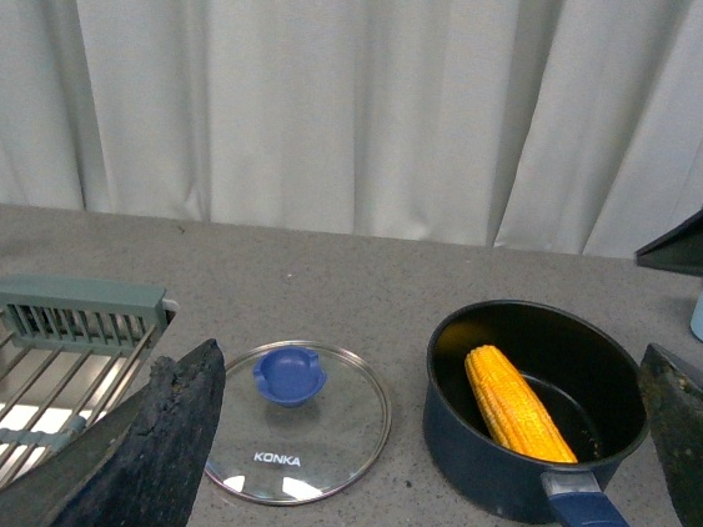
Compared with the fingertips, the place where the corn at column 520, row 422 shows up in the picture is lower.
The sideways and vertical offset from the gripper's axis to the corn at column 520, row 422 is 9.4 centimetres to the right and 22.0 centimetres down.
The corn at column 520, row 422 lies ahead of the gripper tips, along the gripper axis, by 18.6 centimetres.
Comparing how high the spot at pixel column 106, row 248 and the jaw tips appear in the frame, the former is higher.
